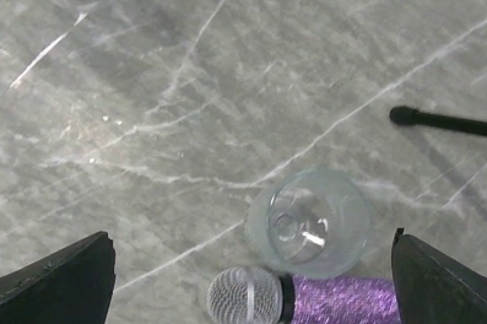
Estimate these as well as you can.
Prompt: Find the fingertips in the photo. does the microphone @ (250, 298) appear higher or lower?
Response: lower

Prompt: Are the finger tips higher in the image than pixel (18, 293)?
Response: yes

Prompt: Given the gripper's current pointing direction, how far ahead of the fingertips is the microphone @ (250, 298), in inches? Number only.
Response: 3.0

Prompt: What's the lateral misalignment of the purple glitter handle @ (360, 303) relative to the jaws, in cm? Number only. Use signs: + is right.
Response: 7.5

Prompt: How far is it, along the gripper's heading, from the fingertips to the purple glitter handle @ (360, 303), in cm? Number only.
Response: 8.7

